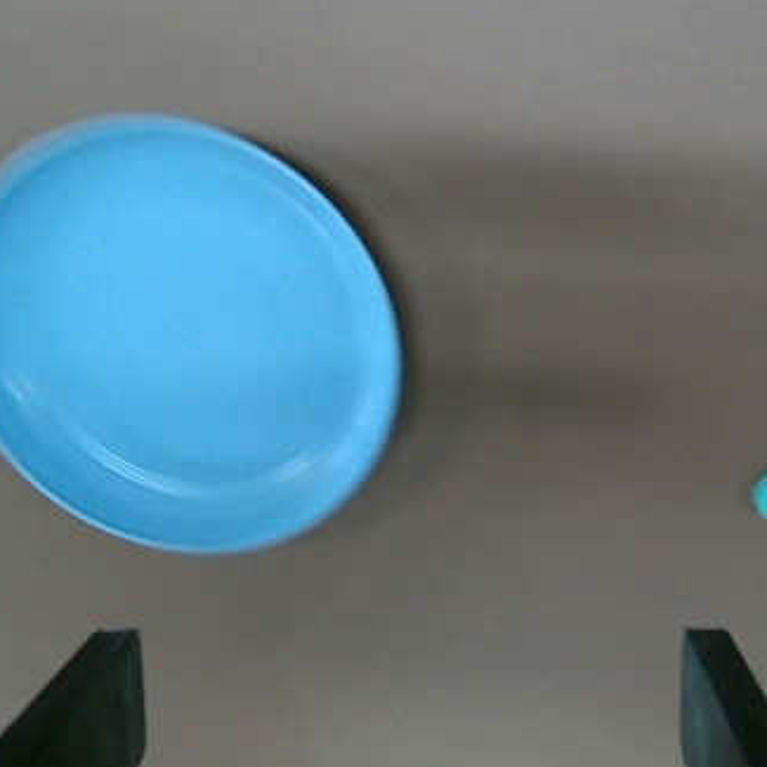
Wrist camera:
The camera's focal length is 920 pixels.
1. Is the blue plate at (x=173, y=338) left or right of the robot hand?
It's left for the blue plate at (x=173, y=338).
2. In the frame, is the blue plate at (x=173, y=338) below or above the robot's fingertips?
In the frame, the blue plate at (x=173, y=338) is above the robot's fingertips.
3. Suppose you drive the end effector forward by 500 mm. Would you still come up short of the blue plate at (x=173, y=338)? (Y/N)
N
